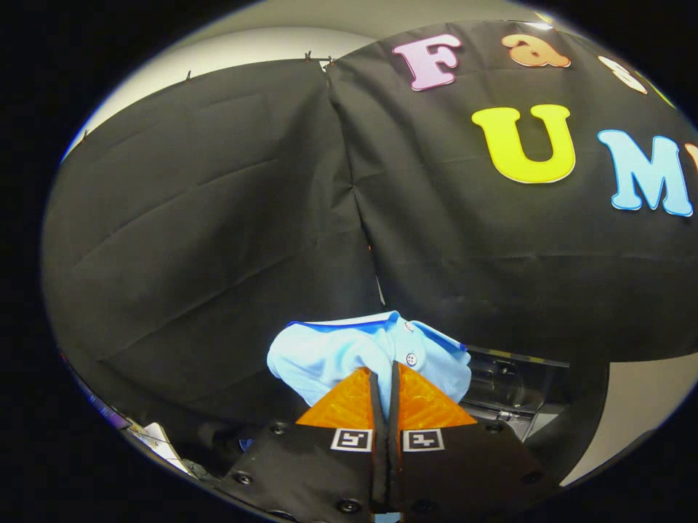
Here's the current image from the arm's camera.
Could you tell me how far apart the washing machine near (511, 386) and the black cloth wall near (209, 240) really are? 87.7 centimetres.
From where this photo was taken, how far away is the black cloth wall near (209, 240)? 65.9 centimetres.
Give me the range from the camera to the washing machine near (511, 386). 29.5 centimetres.
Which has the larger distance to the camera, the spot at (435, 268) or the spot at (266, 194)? The spot at (435, 268).
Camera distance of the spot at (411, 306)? 95.6 centimetres.
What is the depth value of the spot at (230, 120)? 61.8 centimetres.
